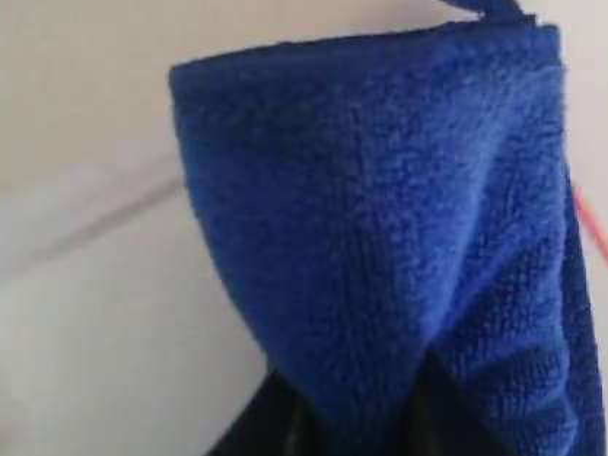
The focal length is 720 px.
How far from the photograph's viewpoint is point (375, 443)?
96 millimetres

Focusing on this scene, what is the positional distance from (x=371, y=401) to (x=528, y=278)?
3.4 centimetres

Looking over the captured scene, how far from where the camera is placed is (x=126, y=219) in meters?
0.144

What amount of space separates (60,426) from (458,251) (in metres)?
0.086

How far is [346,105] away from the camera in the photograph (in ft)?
0.282

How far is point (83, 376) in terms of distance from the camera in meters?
0.142

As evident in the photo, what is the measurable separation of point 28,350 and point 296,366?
0.067 m

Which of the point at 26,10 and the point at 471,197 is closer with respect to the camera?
the point at 471,197

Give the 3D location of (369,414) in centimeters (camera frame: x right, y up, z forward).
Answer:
(0.9, -2.5, 9.5)

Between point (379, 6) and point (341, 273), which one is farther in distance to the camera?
point (379, 6)

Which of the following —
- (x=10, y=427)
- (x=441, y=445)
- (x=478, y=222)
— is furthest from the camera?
(x=10, y=427)

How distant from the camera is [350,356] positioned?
94 millimetres

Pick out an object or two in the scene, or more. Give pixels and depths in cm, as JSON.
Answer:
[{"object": "cloth", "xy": [376, 249], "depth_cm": 9.1}]

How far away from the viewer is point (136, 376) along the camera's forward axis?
0.142 meters

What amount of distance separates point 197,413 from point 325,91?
0.081 metres

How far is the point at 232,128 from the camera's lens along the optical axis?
3.50 inches

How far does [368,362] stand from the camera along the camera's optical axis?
94 mm

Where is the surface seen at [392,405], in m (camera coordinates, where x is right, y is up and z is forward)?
(0.012, -0.024, 0.096)
